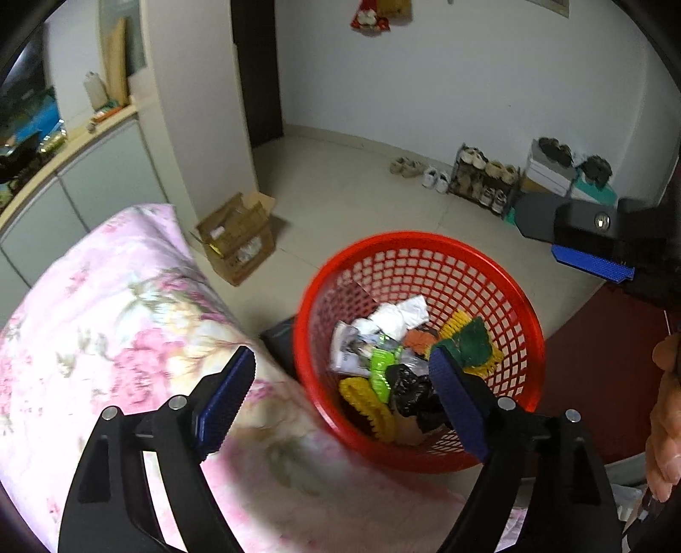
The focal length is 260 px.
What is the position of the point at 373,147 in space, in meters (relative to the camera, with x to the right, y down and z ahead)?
(0.260, -1.026, 1.803)

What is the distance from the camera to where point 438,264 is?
0.26m

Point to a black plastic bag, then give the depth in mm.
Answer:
[411,394], 183 mm

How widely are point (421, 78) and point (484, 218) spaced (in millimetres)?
978

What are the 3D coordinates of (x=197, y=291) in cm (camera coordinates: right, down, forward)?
(-12.1, 0.7, 20.0)

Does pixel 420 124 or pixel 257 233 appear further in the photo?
pixel 420 124

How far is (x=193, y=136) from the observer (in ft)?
2.25

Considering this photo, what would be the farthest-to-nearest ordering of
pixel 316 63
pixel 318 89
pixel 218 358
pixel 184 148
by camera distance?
pixel 318 89 > pixel 316 63 > pixel 184 148 > pixel 218 358

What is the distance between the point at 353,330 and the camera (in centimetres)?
24.7

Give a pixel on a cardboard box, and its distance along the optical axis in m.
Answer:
(238, 238), 0.929 m

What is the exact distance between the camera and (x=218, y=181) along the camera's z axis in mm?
886

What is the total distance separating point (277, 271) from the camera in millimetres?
1087

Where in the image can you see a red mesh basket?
(502,272)

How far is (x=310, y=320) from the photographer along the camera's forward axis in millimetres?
190

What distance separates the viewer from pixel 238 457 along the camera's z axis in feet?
0.36

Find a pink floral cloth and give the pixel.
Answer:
(106,306)

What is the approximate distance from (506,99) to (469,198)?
0.71 meters

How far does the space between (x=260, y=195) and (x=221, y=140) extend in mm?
299

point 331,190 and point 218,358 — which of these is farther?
point 331,190

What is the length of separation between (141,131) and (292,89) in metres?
1.52

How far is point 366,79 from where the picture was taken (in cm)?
141.7
